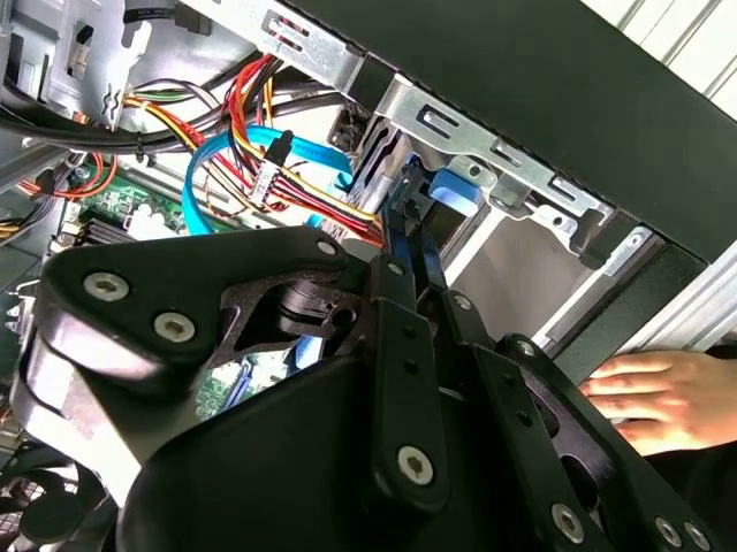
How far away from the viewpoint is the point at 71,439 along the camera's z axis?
7.5 cm

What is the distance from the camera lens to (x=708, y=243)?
0.481 ft

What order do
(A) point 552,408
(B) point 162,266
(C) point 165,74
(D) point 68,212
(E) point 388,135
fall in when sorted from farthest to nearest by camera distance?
(D) point 68,212 → (C) point 165,74 → (E) point 388,135 → (A) point 552,408 → (B) point 162,266

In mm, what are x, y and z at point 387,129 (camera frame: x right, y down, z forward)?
(9, -66, 209)

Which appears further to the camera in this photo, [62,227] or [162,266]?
[62,227]

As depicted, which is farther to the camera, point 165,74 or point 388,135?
point 165,74

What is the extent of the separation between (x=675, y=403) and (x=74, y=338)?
0.45 metres

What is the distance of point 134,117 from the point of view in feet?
0.89

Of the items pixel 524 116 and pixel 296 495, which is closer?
pixel 296 495

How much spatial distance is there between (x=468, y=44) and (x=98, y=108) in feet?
0.65

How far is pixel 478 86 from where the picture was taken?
12.0 centimetres

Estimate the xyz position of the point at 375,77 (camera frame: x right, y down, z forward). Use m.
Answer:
(0.002, -0.053, 0.123)

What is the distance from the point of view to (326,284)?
0.369ft

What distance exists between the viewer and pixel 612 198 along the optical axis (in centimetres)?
13.8

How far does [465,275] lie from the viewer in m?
0.30

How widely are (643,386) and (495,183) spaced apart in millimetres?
331

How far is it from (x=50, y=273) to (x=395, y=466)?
59 mm

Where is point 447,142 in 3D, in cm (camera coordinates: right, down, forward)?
(2.3, -3.9, 13.3)

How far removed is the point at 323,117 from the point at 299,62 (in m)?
0.17

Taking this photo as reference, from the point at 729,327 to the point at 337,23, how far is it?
0.43 meters

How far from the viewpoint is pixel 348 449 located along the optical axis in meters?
0.07

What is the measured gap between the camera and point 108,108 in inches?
8.95

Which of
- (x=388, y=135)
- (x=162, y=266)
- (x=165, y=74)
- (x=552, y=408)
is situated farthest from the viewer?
(x=165, y=74)
